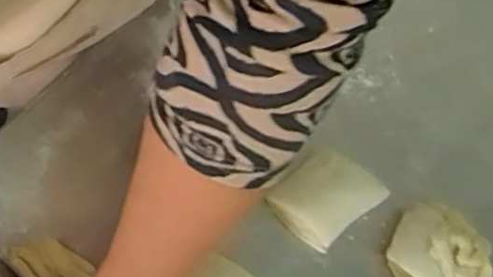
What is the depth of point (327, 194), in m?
0.481
